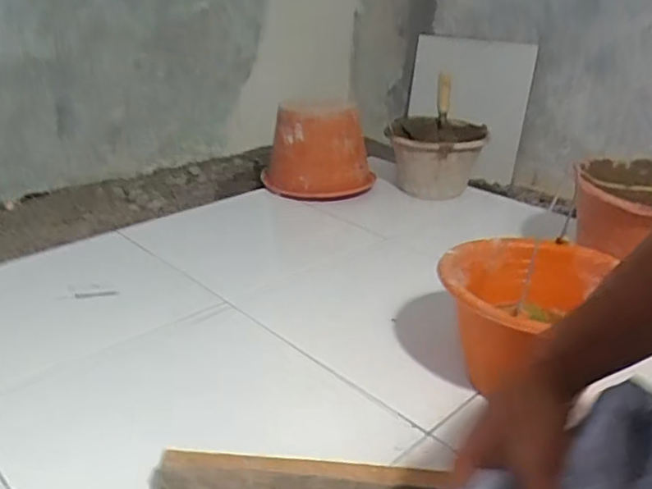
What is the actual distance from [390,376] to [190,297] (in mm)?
475

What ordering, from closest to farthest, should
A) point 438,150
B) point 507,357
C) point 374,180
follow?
1. point 507,357
2. point 438,150
3. point 374,180

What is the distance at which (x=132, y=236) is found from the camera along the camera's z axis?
1.259 m

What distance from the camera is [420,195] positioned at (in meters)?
1.458

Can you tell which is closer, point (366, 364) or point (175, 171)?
point (366, 364)

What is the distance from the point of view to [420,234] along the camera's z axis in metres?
1.381

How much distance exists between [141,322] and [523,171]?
1144 mm

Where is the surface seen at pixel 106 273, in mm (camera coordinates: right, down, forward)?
(-394, 52, 1071)

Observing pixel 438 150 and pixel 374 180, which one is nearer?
pixel 438 150

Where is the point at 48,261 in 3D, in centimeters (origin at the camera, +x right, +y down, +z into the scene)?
(-50.4, 3.0, 108.3)

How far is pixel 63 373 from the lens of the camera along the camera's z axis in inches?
38.03

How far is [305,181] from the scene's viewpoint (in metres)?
1.394

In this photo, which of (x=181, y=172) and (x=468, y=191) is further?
(x=181, y=172)

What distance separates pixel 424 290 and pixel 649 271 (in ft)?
3.013

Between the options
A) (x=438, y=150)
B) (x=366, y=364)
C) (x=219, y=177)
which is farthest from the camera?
(x=219, y=177)

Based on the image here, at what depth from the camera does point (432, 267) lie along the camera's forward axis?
1353 millimetres

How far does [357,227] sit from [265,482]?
730 millimetres

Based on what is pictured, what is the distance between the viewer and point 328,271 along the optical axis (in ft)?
3.950

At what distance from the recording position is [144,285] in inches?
41.43

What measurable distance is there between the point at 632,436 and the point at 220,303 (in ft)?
2.351

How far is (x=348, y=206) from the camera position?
4.512 feet

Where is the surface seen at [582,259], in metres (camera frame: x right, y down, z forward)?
(0.352, 0.021, 0.821)

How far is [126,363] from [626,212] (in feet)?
2.768
